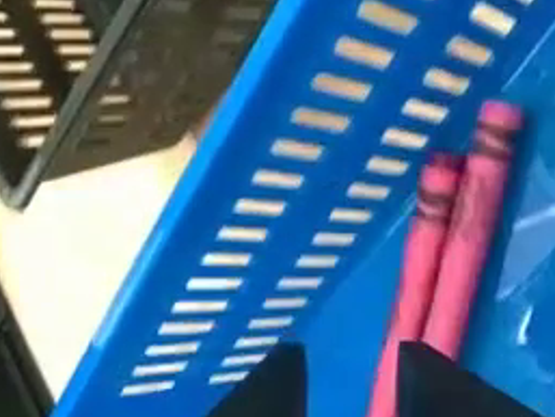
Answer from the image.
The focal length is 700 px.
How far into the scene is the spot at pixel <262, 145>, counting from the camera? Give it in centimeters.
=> around 12.0 cm
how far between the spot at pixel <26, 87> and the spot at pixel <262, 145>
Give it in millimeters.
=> around 100 mm
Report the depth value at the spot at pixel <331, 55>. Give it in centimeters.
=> around 11.4 cm
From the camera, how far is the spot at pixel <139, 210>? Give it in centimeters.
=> around 21.7 cm
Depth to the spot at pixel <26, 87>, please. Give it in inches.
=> around 7.6 in
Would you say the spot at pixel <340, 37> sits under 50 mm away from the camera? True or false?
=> false
